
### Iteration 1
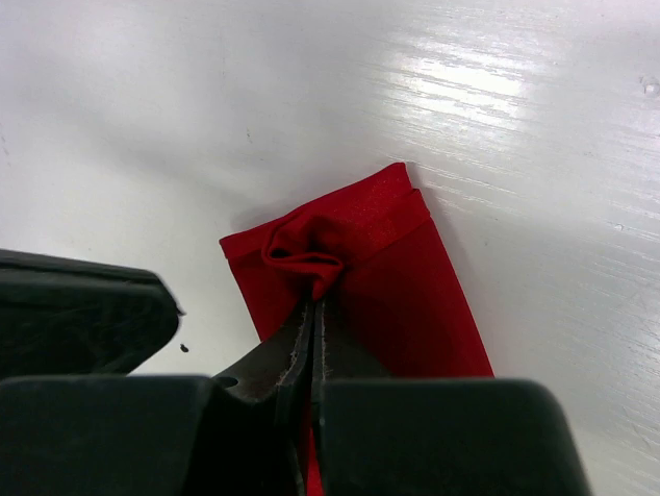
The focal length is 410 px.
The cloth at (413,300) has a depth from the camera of 13 centimetres.
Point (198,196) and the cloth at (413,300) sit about 11 centimetres from each other.
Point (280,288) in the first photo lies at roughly 15 centimetres from the camera.

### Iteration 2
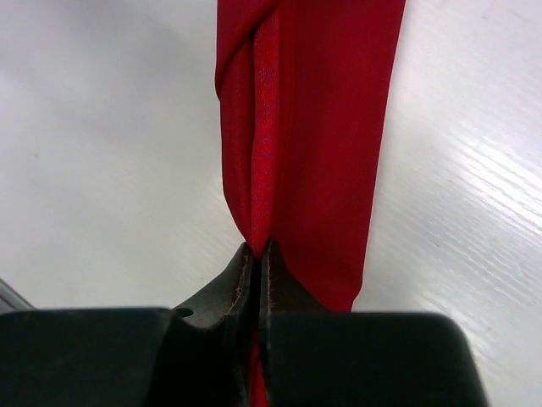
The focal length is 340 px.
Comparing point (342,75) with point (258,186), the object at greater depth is point (342,75).

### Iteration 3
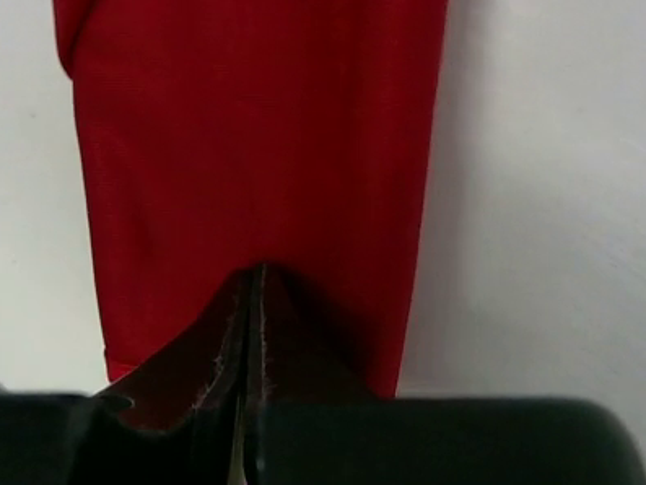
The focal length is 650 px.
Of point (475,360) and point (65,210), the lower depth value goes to point (475,360).
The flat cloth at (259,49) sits 13 centimetres from the camera.
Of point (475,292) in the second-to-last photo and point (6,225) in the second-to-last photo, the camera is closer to point (475,292) in the second-to-last photo.

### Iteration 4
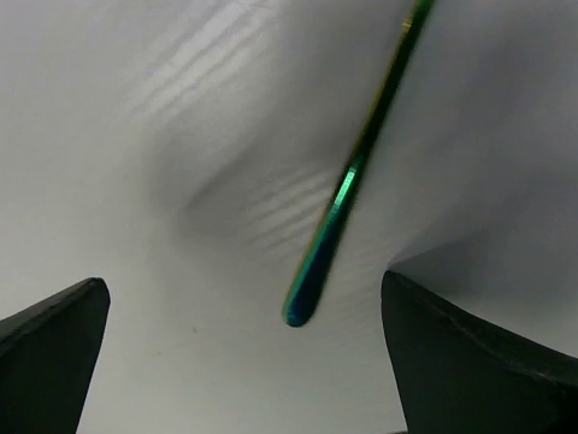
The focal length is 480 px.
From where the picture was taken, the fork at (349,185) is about 14 centimetres away.
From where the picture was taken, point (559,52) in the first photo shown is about 10 centimetres away.
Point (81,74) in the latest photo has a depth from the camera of 14 centimetres.
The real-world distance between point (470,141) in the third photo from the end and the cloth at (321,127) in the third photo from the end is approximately 7 centimetres.
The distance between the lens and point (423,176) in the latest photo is 13 centimetres.
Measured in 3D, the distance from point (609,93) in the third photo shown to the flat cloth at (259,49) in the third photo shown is 6 centimetres.
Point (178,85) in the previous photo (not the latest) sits 14 centimetres from the camera.
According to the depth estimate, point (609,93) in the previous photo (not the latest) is 11 centimetres from the camera.
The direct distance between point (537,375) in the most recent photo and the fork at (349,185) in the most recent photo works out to 7 centimetres.
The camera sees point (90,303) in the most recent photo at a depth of 13 centimetres.
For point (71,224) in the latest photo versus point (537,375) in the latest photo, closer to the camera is point (537,375) in the latest photo.
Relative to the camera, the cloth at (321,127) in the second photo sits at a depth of 15 centimetres.
